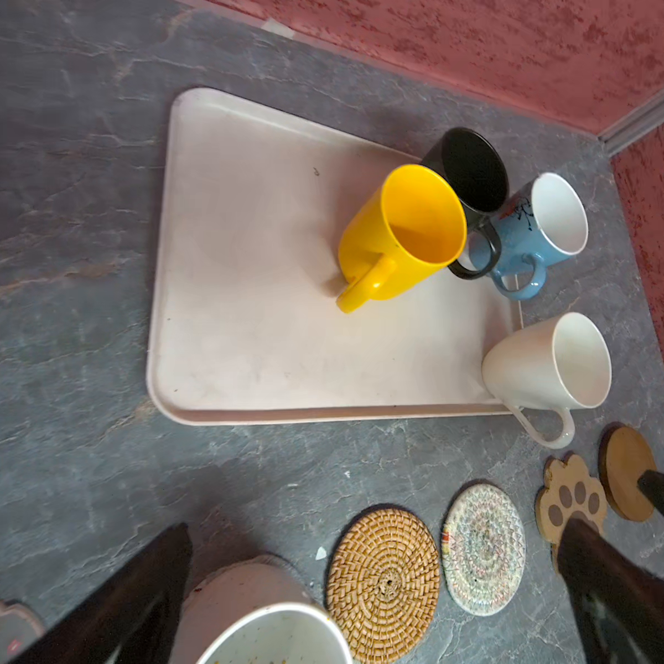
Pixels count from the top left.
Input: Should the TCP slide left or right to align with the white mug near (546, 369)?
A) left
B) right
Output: B
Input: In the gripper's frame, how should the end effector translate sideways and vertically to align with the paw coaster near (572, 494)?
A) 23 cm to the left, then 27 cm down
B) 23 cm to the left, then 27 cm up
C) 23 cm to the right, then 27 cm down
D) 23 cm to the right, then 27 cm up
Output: C
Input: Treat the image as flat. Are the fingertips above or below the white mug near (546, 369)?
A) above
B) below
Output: B
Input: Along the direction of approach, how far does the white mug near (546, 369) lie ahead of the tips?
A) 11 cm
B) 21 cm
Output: B
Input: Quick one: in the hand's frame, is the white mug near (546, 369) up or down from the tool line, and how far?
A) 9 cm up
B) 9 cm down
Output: B
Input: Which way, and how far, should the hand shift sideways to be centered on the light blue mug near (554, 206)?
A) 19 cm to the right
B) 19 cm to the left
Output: A
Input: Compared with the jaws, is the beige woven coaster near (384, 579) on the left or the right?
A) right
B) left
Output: A
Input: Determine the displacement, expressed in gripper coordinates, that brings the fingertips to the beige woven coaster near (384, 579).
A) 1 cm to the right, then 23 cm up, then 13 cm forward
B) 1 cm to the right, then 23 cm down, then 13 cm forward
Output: B
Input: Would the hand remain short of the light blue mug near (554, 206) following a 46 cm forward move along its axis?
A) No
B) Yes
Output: A
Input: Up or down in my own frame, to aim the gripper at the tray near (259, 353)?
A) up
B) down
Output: B
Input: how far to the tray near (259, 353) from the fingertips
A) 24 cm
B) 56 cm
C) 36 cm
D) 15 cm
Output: A
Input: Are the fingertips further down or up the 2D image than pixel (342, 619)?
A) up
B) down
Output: A
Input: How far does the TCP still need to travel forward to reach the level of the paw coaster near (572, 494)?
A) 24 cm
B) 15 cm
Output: A
